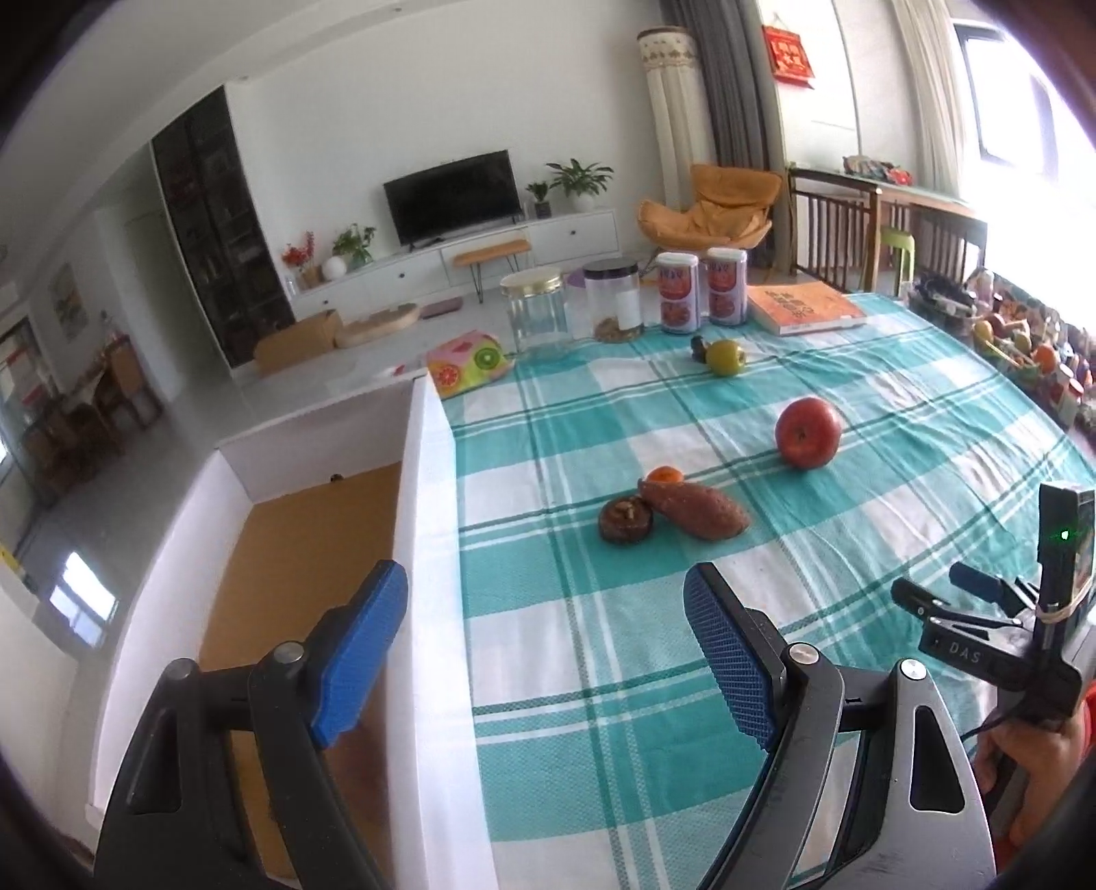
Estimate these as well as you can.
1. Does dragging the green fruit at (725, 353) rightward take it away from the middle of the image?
yes
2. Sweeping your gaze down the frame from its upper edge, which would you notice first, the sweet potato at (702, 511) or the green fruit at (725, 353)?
the green fruit
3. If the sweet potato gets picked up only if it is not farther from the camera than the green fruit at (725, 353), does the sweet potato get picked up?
yes
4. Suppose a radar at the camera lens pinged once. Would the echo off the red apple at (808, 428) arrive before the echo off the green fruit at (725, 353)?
yes
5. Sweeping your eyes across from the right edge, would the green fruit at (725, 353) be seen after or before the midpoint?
before
